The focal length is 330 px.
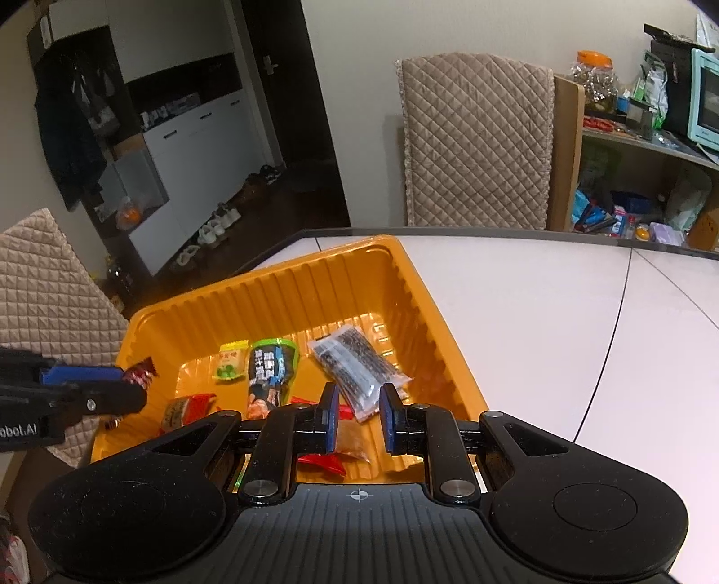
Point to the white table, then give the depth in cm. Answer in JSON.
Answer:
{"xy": [539, 337], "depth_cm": 27.3}

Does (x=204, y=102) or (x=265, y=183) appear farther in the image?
(x=265, y=183)

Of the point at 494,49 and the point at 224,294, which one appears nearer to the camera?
the point at 224,294

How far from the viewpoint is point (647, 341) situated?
23.7cm

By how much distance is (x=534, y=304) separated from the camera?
0.300m

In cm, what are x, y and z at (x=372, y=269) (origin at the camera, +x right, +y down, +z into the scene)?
(1.2, -3.7, 30.1)

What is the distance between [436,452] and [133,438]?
0.261m

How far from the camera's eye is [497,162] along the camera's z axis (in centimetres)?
82.7

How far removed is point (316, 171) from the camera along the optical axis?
2.685 m

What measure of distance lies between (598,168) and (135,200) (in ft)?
8.170

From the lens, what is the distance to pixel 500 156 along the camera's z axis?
0.812 meters

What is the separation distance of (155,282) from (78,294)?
1.372 m

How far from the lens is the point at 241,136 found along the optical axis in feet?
7.877

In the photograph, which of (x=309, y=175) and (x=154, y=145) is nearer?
(x=154, y=145)

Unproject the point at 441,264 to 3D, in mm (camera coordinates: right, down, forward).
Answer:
(92, -51, 365)

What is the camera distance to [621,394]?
8.33 inches

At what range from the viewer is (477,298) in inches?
12.58

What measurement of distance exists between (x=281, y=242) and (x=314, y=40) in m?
0.937
